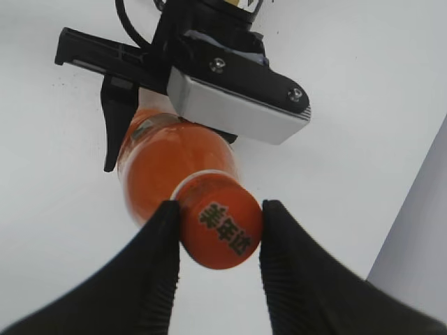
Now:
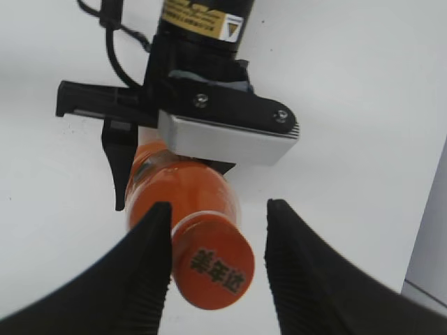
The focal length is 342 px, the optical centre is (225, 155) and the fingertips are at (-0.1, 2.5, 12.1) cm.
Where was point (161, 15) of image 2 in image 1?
out of view
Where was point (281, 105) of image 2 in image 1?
[296, 84]
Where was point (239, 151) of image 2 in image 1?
[248, 123]
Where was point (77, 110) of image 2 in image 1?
[76, 61]
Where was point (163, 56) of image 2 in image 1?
[179, 15]
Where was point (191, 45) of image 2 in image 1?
[208, 9]
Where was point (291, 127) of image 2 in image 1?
[304, 108]
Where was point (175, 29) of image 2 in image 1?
out of view
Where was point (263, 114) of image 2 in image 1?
[278, 89]
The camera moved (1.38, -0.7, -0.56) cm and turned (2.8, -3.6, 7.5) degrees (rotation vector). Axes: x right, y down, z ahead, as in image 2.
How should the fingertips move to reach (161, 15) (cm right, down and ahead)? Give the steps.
In image 1: out of view, so can't triangulate
Estimated depth: about 21.6 cm
Right of the camera = (x - centre x) * depth / focal length = (161 - 225) * 21.6 / 342 = -4.0 cm
Down from the camera = (y - centre y) * depth / focal length = (15 - 155) * 21.6 / 342 = -8.8 cm
Offset = (right, down, depth) - fingertips = (-4.0, -8.8, 21.6) - (-0.1, 2.5, 12.1) = (-3.9, -11.3, 9.5) cm
Between the fingers? no
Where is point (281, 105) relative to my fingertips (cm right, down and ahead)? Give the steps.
In image 1: (296, 84)
Lens distortion: small
Without the rotation = (296, 84) rotated by (-2.8, 3.6, -7.5) degrees = (309, 90)
Disparity in x = 309 - 281 = 28 px
Pixels from centre = 309 - 225 = 84 px
Depth = (focal length * move right - pixels from centre * move ahead) / disparity = (342 * 1.38 - 84 * (-0.56)) / 28 = (471.96 - (-47.04)) / 28 = 519 / 28 = 18.5 cm
Right of the camera = (x - centre x) * depth / focal length = (281 - 225) * 18.5 / 342 = 3.0 cm
Down from the camera = (y - centre y) * depth / focal length = (105 - 155) * 18.5 / 342 = -2.7 cm
Offset = (right, down, depth) - fingertips = (3.0, -2.7, 18.5) - (-0.1, 2.5, 12.1) = (3.1, -5.2, 6.4) cm
Between the fingers? no
